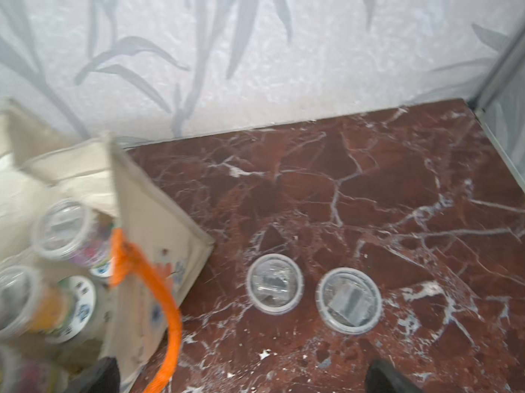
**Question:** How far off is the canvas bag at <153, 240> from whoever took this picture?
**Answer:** Roughly 0.243 meters

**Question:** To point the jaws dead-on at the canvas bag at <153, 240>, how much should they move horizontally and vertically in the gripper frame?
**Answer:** Left: 0.085 meters, down: 0.032 meters

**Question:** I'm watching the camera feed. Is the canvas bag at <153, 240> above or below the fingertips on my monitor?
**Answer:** Above

